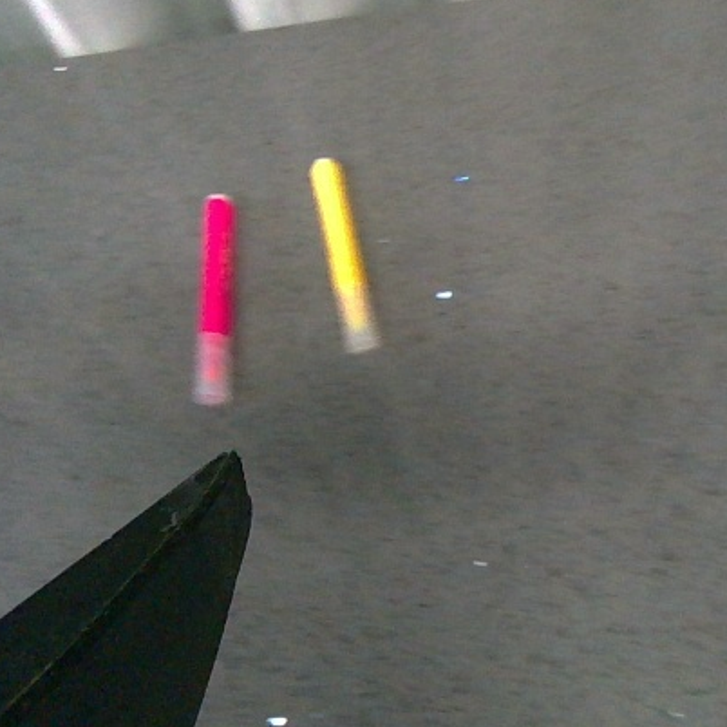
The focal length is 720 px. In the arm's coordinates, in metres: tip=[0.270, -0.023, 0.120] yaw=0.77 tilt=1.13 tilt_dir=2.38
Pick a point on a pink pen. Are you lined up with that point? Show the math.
Pink pen: at (214, 295)
Going straight down, the gripper lands at: (526, 691)
Gap right in the image ≈ -0.163 m
Gap up in the image ≈ 0.191 m
Image right, in the arm's axes = (cos(yaw), sin(yaw)) = (cos(0.77), sin(0.77)) = (0.718, 0.696)
Image up, in the arm's axes = (-sin(yaw), cos(yaw)) = (-0.696, 0.718)
Move = gap right * image right + gap up * image up = -0.163 * (0.718, 0.696) + 0.191 * (-0.696, 0.718) = (-0.250, 0.024) m
Goal = tip + move = (0.270, -0.023) + (-0.250, 0.024) = (0.020, 0.001) m
Distance to move = sqrt((-0.250)^2 + 0.024^2) = 0.251 m
Lined up (within 0.02 m)? 0.251 >= 0.02, so no
